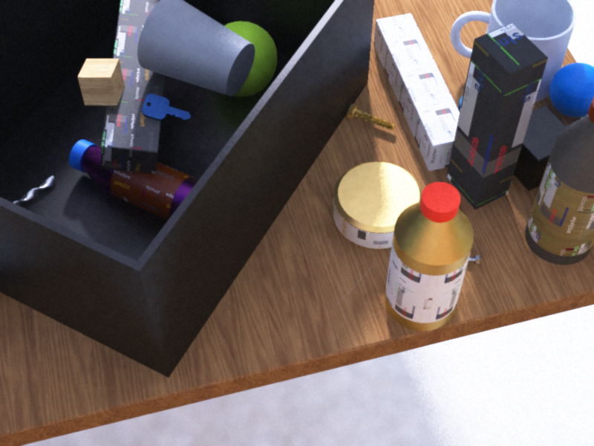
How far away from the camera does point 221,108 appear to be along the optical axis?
0.961 m

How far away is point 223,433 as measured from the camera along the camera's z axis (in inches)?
64.97

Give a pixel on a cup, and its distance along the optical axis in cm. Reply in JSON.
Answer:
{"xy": [194, 48], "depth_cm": 80.3}

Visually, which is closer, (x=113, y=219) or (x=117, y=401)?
(x=117, y=401)

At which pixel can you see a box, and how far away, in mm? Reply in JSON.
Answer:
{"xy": [494, 114], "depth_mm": 779}

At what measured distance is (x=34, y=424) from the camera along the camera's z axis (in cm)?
75.7

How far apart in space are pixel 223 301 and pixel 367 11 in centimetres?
31.8

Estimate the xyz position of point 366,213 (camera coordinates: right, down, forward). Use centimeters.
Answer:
(6.5, -0.9, 83.9)

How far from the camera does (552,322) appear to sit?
5.841 ft

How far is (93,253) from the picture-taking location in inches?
25.99

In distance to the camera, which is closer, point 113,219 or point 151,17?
point 151,17

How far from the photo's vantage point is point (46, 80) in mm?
957

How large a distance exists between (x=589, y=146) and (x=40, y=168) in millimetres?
530

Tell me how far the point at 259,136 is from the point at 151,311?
0.173 meters

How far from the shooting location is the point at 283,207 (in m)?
0.887

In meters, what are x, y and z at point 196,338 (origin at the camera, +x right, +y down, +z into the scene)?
(-0.090, 0.103, 0.803)

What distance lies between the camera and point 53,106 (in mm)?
964

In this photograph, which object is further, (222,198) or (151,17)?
(151,17)

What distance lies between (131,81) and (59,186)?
0.135 m
